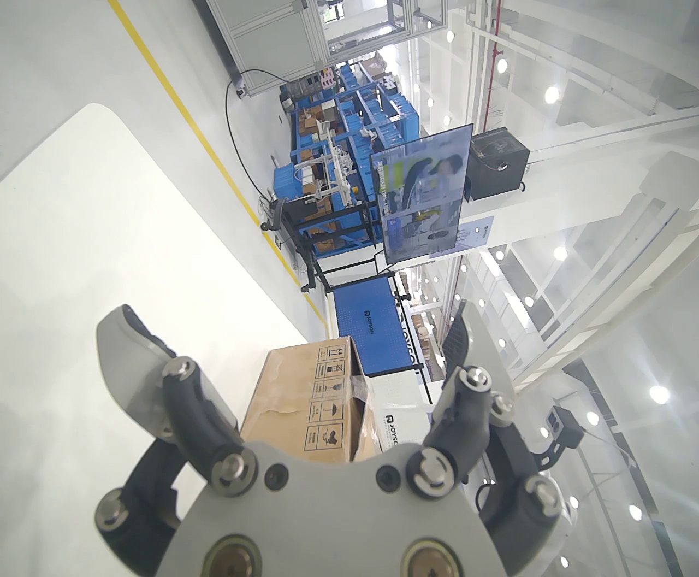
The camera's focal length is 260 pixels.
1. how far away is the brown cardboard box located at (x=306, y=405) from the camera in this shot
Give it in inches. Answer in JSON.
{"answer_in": 14.1}
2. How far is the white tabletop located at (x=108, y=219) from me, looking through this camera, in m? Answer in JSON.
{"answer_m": 0.235}
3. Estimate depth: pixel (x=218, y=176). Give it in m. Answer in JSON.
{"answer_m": 1.703}
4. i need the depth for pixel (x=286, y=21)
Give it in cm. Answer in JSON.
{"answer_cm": 210.8}
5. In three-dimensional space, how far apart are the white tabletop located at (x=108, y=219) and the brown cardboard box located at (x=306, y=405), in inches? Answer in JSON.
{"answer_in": 12.2}
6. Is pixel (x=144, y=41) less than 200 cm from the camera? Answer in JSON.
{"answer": true}
